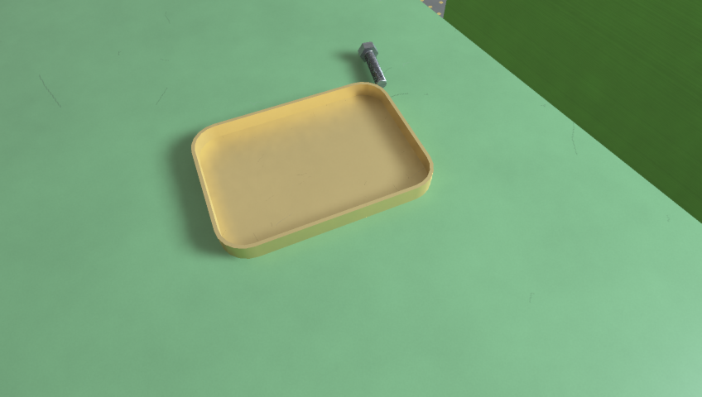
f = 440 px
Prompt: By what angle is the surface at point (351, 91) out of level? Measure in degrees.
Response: 89

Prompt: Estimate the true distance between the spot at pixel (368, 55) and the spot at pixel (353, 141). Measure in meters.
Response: 0.077

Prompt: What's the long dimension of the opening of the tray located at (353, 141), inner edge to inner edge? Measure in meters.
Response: 0.128

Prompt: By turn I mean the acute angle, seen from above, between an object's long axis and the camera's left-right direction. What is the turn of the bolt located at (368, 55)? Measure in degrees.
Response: 76

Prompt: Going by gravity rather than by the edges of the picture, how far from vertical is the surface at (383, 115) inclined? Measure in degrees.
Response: 89

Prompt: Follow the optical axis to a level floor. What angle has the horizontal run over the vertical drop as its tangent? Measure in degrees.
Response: 34

